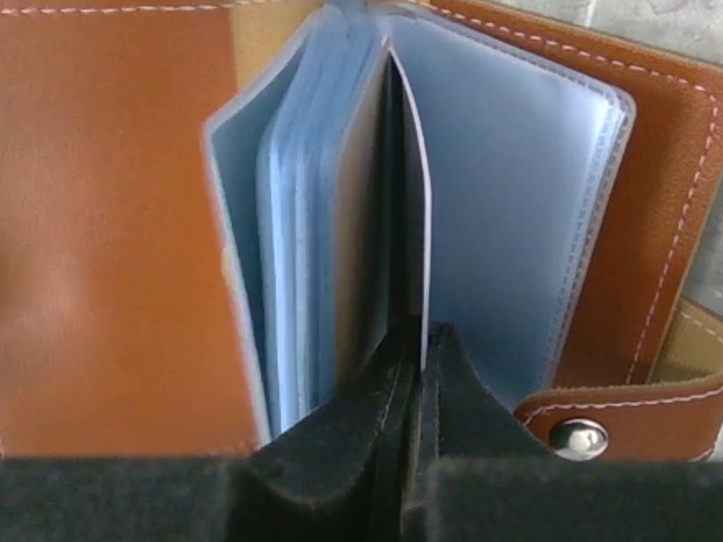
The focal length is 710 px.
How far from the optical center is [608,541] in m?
0.030

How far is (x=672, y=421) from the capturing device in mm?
116

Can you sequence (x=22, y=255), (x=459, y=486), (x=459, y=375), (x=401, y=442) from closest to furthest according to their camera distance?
(x=459, y=486) < (x=401, y=442) < (x=459, y=375) < (x=22, y=255)

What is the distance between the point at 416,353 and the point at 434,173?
1.26 inches

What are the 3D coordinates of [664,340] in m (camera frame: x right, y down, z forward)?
(0.055, 0.013, 0.125)

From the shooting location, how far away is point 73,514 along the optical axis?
3.4cm

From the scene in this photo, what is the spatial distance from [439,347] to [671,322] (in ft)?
0.140

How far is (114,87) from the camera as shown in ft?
0.414

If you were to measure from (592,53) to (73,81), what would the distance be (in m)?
0.087

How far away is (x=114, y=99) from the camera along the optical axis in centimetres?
12.7

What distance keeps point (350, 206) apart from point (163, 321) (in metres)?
0.060

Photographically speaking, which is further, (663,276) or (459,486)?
(663,276)

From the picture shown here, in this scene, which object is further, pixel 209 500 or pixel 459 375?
pixel 459 375

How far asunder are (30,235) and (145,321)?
0.026 metres

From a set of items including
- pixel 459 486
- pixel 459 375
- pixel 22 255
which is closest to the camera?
pixel 459 486

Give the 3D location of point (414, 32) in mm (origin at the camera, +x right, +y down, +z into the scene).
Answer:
(9, -41, 122)

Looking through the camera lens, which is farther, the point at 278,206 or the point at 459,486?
the point at 278,206

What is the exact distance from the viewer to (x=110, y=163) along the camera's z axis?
0.132m

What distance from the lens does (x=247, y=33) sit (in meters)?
0.123

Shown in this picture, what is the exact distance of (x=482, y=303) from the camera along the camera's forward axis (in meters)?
0.129

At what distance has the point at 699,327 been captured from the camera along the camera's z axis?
0.398ft

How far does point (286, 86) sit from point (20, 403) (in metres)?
0.091

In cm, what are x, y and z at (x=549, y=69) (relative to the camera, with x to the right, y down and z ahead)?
(3.0, -3.2, 11.1)
